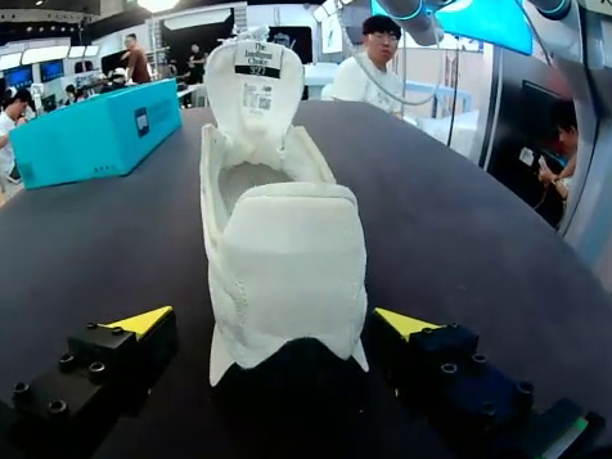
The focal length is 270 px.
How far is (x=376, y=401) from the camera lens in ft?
0.434

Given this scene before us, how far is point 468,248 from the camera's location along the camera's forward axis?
24.8 centimetres

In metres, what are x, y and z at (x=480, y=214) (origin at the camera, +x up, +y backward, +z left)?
(0.015, -0.303, -0.229)

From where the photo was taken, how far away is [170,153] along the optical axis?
463mm

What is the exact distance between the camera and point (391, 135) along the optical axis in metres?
0.577

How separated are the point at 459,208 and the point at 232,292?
321 millimetres

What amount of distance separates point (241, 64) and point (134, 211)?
23.1cm

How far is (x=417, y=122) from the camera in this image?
210.2cm

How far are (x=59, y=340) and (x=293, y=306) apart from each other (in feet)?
0.657

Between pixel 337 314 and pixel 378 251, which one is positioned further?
pixel 378 251

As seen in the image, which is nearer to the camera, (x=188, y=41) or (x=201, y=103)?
(x=201, y=103)

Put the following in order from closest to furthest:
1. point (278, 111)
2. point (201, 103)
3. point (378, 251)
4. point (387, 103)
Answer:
point (278, 111)
point (378, 251)
point (387, 103)
point (201, 103)

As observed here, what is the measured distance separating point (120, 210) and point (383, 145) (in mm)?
472

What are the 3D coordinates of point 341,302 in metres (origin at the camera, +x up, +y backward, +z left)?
(-0.025, -0.090, -0.012)

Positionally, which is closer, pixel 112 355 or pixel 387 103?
pixel 112 355

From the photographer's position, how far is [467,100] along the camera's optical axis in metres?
2.010

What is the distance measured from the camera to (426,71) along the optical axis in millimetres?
3216

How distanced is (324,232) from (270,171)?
118 mm

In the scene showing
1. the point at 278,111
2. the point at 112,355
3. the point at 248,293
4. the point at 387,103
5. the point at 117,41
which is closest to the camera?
the point at 112,355

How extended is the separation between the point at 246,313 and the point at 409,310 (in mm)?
144

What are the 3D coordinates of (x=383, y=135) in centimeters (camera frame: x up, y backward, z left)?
(20.7, -57.1, -17.9)

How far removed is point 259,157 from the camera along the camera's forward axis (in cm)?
18.9

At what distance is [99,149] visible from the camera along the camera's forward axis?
13.53 inches
